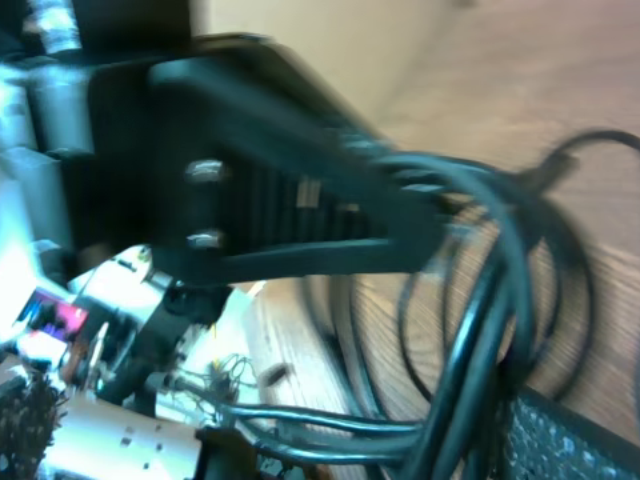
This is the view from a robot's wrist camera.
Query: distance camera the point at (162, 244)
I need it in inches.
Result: About 4.8 inches.
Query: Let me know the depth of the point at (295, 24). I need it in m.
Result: About 0.842 metres.
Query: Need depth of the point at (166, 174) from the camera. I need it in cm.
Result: About 11.1 centimetres.
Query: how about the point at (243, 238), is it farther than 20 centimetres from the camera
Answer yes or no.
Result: No.
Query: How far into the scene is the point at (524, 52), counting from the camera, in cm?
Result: About 64.5 centimetres.
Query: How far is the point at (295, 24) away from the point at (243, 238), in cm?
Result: About 83.6 centimetres.
